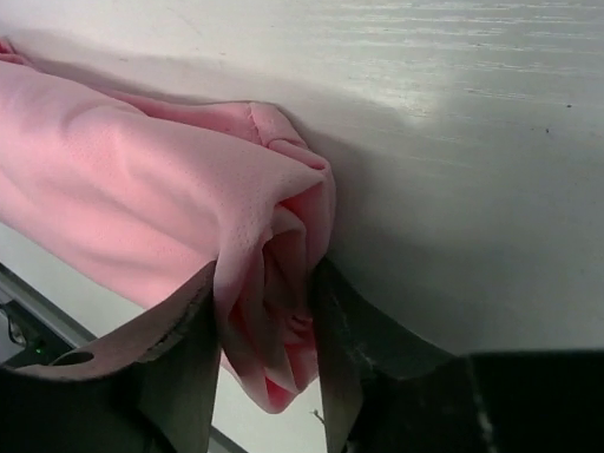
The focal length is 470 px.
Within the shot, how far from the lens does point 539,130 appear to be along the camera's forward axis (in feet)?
0.30

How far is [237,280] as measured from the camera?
116 mm

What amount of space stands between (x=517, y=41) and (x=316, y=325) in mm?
87

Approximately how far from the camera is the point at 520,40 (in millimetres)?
87

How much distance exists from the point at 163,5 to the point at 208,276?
86mm

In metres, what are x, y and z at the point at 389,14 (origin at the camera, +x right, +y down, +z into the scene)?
(0.019, -0.046, 0.100)

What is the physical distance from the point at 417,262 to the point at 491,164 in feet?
0.12

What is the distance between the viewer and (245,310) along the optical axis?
125 millimetres

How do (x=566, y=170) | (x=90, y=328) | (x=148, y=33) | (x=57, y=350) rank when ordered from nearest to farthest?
(x=566, y=170), (x=148, y=33), (x=90, y=328), (x=57, y=350)

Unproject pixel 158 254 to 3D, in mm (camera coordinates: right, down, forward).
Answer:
(-49, 9, 158)

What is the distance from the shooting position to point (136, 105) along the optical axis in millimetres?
166

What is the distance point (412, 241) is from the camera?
0.12 meters

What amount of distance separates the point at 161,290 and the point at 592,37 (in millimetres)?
149

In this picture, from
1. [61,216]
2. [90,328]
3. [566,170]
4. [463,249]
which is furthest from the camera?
[90,328]

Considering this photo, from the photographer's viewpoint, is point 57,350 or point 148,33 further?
point 57,350

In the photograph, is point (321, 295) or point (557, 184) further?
point (321, 295)

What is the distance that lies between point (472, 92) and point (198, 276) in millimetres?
81

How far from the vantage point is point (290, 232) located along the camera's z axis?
0.12m

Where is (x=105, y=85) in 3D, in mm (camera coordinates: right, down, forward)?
(-79, -56, 181)

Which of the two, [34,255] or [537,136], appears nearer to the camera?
[537,136]

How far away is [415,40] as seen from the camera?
9.9cm

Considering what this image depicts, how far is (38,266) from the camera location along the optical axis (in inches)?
13.96

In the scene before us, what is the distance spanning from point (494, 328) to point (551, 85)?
62 millimetres
